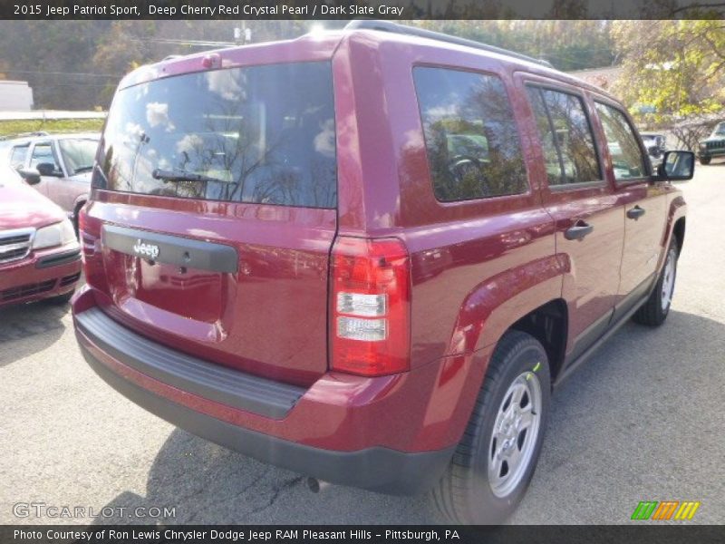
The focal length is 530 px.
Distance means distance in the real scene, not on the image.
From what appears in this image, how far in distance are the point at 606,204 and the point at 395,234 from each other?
1905 mm

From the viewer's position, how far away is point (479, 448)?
2090mm

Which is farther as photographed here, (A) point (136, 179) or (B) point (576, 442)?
(B) point (576, 442)

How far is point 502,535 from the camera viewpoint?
2348 millimetres

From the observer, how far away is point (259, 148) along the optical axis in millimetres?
1915

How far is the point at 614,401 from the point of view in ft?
11.3

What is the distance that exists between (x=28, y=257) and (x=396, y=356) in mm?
4135

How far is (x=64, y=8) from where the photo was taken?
6.79 metres

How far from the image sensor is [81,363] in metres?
4.01

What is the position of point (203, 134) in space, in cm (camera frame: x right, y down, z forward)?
(-63, -54, 210)

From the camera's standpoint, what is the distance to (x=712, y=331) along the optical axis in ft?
15.4

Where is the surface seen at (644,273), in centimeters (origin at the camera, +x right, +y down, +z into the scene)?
(210, 1, 397)

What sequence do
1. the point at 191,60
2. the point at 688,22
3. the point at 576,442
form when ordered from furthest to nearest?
the point at 688,22 → the point at 576,442 → the point at 191,60

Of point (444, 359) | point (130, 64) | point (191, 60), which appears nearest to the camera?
point (444, 359)

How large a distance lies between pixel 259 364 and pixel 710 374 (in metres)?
3.47

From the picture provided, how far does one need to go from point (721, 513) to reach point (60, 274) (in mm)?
5138

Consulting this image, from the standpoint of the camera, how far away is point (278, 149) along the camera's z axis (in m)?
1.87

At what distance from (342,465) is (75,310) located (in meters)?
1.76

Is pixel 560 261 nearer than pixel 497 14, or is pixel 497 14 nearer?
pixel 560 261

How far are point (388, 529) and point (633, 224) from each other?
2.47 m

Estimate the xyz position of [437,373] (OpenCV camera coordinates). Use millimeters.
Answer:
(258, 349, 1840)

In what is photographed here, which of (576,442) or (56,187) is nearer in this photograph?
(576,442)

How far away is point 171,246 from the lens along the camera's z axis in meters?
2.08
